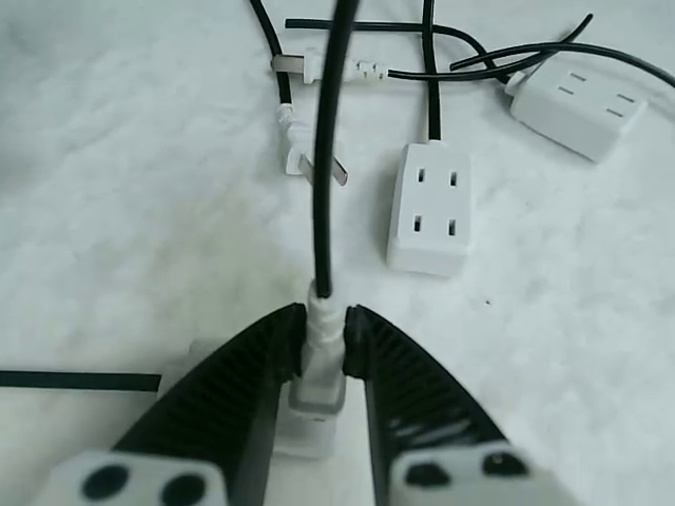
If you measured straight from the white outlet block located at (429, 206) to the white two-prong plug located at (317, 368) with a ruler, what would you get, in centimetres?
8.8 cm
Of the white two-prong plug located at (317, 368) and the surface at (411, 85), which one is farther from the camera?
The surface at (411, 85)
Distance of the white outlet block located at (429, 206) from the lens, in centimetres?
18.6 cm
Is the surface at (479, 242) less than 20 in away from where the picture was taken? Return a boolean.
True
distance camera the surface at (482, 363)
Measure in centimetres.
16.8 cm
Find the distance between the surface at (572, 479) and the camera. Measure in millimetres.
152 mm
